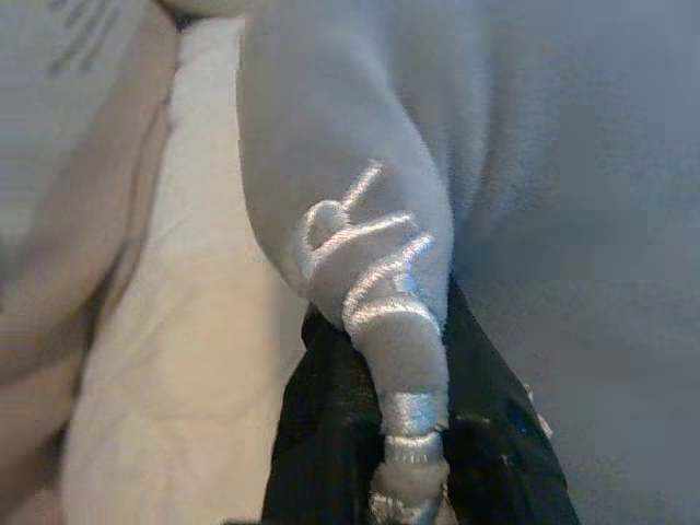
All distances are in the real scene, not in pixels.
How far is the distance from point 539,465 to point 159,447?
26.9 cm

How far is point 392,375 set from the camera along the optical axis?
59 mm

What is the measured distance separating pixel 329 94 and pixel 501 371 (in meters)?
0.074

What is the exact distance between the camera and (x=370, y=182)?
0.079 meters

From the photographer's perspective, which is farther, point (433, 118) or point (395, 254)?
point (433, 118)

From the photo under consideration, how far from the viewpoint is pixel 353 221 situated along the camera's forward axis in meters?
0.072

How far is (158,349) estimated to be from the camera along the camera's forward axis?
326 mm

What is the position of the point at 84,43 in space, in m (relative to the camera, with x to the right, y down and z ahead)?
(-0.298, -0.250, 0.498)

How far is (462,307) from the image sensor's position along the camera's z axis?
7.1 centimetres

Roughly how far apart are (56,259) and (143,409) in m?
0.146

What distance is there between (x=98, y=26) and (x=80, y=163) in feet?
0.767

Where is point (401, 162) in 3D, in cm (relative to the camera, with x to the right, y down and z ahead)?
(0.9, -1.9, 8.4)

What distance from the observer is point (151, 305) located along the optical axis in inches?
14.20

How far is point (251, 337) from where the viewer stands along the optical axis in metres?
0.328

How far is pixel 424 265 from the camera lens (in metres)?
0.068

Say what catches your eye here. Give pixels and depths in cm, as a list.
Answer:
- embroidered fabric (383, 272): 6.5 cm

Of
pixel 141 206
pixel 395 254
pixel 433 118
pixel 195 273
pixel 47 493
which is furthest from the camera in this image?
pixel 141 206

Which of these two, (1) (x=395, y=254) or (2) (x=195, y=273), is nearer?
(1) (x=395, y=254)
